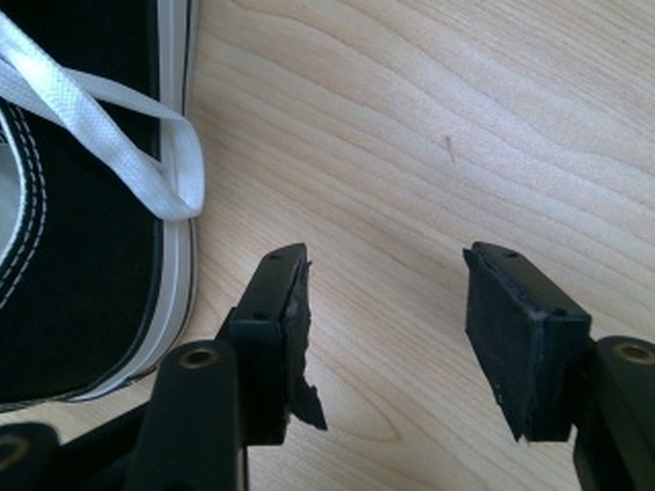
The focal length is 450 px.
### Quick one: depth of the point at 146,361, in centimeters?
14.3 centimeters.

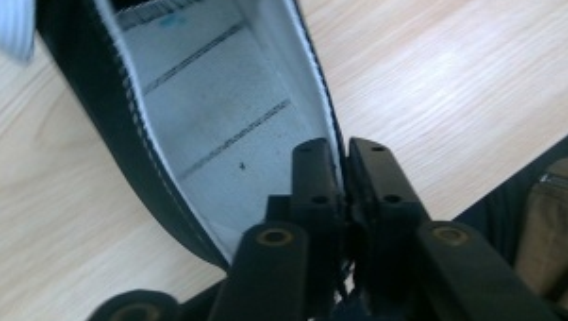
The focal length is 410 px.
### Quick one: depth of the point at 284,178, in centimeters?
17.4 centimeters.

